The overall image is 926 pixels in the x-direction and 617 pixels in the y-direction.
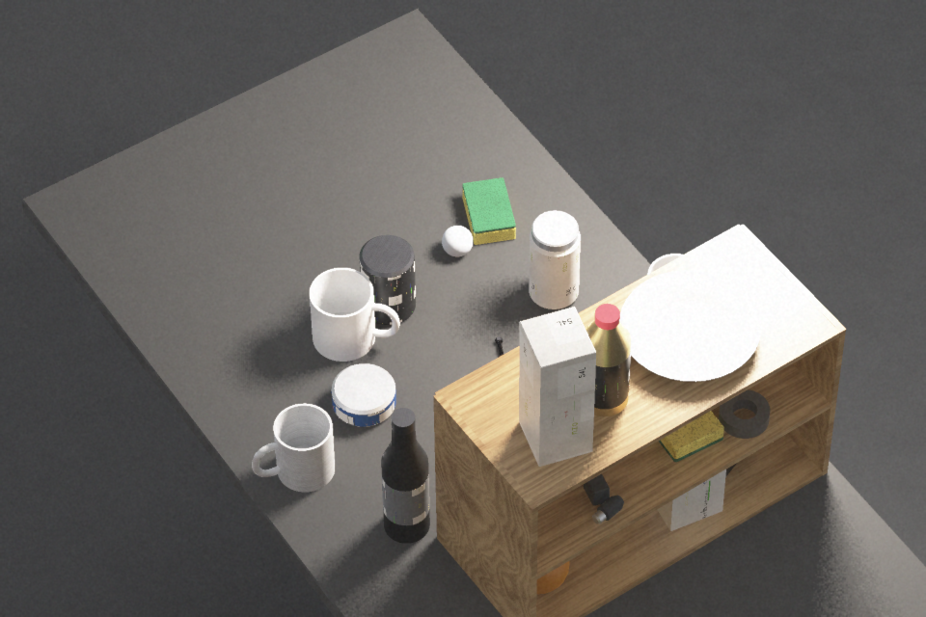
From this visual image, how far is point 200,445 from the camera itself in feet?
17.55

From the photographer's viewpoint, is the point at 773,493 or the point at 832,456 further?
the point at 832,456

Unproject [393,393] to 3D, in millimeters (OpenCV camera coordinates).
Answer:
(-93, 113, 4473)

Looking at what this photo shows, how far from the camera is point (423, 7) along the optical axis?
19.512ft

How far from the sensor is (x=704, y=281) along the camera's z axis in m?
4.22

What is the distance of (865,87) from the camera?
5.82 meters

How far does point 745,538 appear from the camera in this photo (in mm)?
4363

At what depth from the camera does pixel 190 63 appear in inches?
231.01

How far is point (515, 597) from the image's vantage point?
4.21 meters

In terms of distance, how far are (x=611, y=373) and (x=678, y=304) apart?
0.21 metres

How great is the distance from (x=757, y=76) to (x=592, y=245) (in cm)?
125.0

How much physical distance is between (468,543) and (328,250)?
0.58 metres

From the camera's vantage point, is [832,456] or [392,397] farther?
[832,456]

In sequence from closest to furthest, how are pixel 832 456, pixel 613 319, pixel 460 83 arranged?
pixel 613 319 → pixel 460 83 → pixel 832 456

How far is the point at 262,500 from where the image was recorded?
440.6 cm

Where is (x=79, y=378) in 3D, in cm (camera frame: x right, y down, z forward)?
(-61.7, 11.2, 543.6)

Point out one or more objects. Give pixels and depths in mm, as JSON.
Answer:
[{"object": "jar", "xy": [554, 260], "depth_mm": 4514}, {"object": "plug", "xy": [597, 490], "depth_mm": 4185}]

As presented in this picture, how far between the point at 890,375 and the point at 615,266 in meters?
0.93
